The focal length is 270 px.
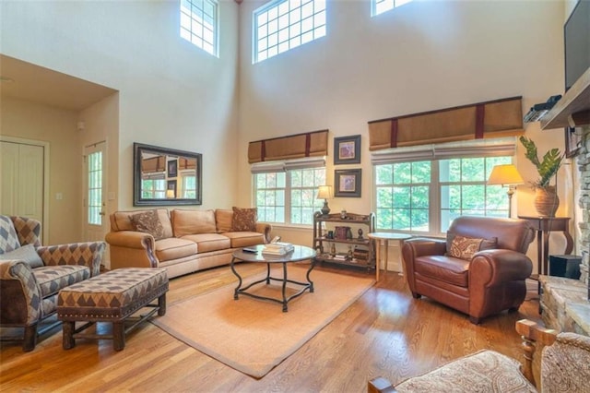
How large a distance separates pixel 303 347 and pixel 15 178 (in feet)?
16.7

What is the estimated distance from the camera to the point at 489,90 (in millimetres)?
3488

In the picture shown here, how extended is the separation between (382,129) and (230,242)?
2942 millimetres

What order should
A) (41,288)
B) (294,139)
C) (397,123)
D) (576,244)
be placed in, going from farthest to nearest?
(294,139), (397,123), (576,244), (41,288)

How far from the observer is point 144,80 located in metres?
4.29

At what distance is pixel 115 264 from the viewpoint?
3.66 metres

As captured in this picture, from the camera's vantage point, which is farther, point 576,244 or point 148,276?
point 576,244

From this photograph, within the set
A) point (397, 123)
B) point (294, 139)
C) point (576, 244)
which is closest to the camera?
point (576, 244)

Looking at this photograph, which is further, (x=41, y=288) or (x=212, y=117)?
(x=212, y=117)

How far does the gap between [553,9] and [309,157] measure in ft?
11.6

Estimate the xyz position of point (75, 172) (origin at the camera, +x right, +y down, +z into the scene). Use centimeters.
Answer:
(-389, -43, 486)

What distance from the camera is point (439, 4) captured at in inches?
150

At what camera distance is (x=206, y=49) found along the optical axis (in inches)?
212

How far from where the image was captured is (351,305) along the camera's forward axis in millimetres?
2742

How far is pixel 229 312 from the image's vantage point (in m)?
2.56

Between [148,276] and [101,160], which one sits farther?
[101,160]

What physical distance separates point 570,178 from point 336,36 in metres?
3.81

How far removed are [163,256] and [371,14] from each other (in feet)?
15.6

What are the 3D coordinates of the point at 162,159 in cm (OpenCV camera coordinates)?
(-220, -62, 456)

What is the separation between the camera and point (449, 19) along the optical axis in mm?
3748

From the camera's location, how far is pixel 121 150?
13.3 ft

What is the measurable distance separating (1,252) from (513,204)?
5.27m

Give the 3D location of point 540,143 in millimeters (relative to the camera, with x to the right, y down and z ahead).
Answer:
(2861, -617, 3195)
